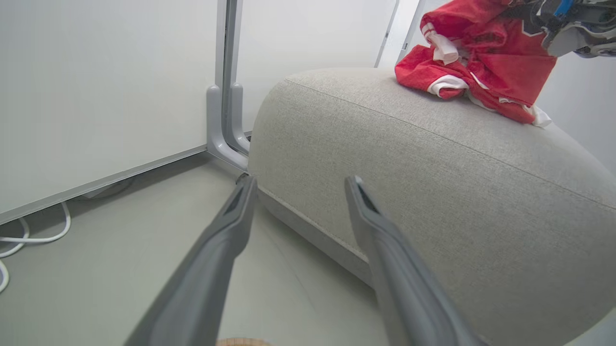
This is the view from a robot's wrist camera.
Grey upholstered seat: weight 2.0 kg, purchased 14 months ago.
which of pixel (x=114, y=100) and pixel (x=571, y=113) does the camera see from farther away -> Pixel (x=571, y=113) is deeper.
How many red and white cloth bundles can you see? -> There is one red and white cloth bundle.
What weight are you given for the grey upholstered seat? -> 2.0 kg
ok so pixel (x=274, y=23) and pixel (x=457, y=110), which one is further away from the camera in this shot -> Probably pixel (x=274, y=23).
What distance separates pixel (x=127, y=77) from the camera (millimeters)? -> I'd estimate 419 mm.
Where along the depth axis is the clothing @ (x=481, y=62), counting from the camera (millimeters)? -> Somewhere near 324 mm.
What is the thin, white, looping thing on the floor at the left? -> A cable.
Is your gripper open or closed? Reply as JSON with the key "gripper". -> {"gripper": "open"}
